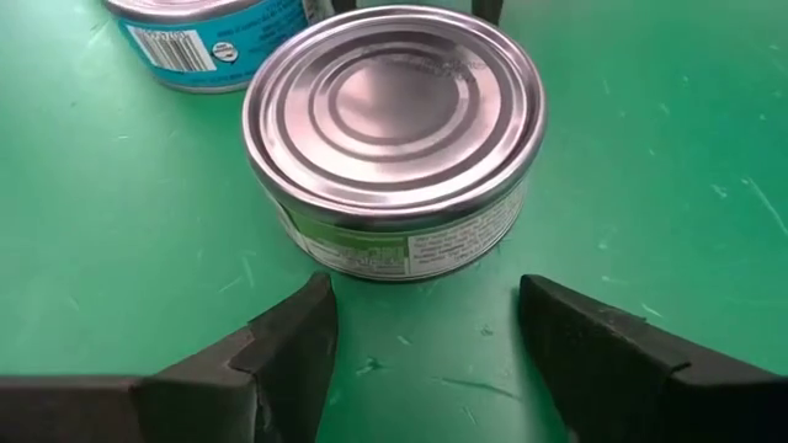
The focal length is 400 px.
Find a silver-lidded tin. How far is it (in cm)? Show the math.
Location: (395, 102)
Edge pixels: (246, 143), (539, 143)
Span in the image = 539 - 246 = 293 px
True span: about 6.5 cm
Distance = focal length * true span / span in the image = 400 * 6.5 / 293 = 8.9 cm
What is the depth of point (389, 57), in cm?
10.0
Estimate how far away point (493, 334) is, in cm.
10.1
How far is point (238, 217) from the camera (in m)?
0.125
